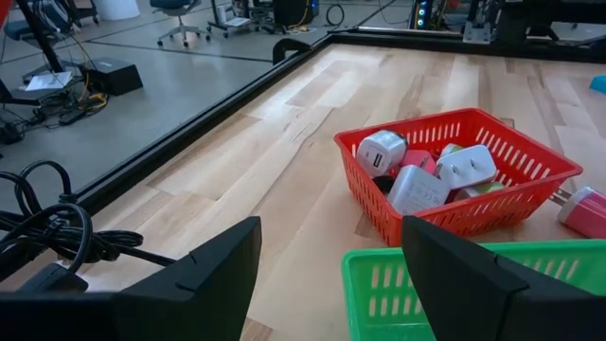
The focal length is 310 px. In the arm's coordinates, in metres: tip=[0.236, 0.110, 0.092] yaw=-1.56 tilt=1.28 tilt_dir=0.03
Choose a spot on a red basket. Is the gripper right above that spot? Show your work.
Red basket: at (457, 170)
Spot straight below the gripper: below the image
Error right in the image: about 0.104 m
Error up in the image: about 0.116 m
Image right, in the arm's axes = (cos(yaw), sin(yaw)) = (cos(-1.56), sin(-1.56)) = (0.011, -1.000)
Image up, in the arm's axes = (-sin(yaw), cos(yaw)) = (1.000, 0.011)
Move = error right * image right + error up * image up = 0.104 * (0.011, -1.000) + 0.116 * (1.000, 0.011) = (0.117, -0.103) m
New position = tip + move = (0.236, 0.110) + (0.117, -0.103) = (0.353, 0.007) m
Length of the move = sqrt(0.117^2 + (-0.103)^2) = 0.156 m
Lined up (within 0.02 m)? 0.156 >= 0.02, so no
